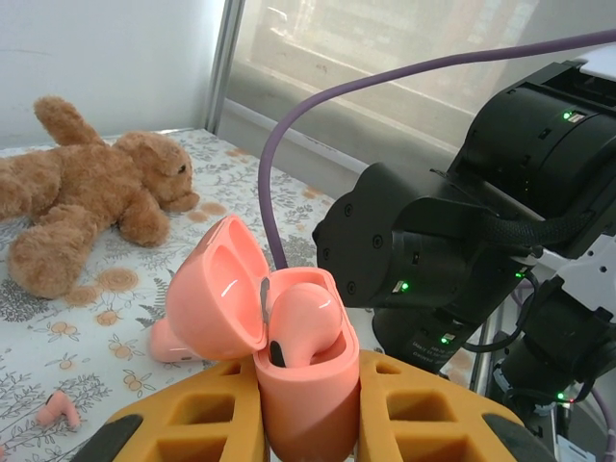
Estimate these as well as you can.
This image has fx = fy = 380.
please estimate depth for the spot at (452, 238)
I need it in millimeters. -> 184 millimeters
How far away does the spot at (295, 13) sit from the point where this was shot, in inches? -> 32.5 inches
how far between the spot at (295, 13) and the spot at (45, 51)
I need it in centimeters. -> 49.3 centimeters
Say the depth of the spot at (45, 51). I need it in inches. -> 23.8 inches
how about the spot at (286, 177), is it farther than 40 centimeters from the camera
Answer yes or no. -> Yes
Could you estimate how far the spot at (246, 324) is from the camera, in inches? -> 2.9 inches
